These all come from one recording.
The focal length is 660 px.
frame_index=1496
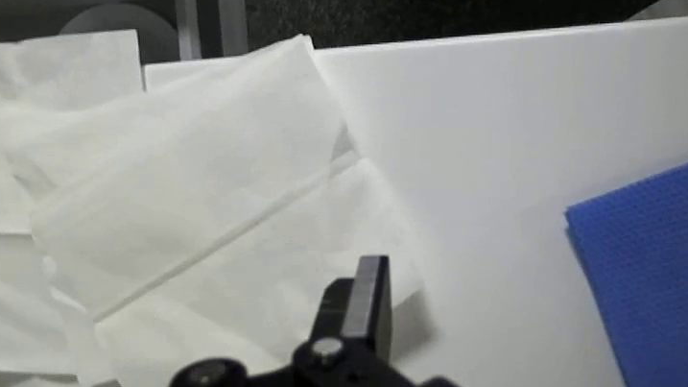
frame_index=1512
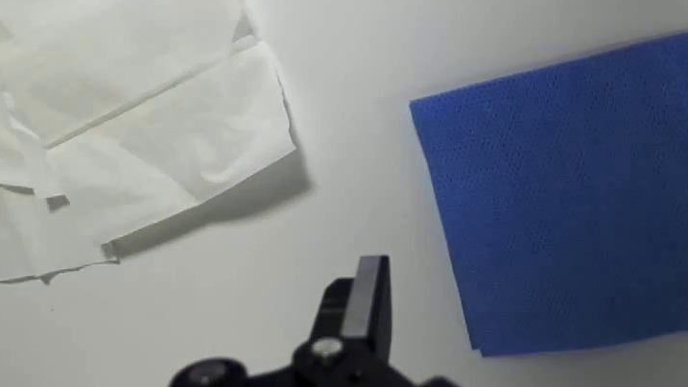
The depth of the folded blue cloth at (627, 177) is 15.5 in.
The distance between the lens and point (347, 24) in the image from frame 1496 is 50.8 in.
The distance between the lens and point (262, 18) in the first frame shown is 53.1 in.
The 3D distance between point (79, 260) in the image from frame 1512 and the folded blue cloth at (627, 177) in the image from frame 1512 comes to 16.7 in.
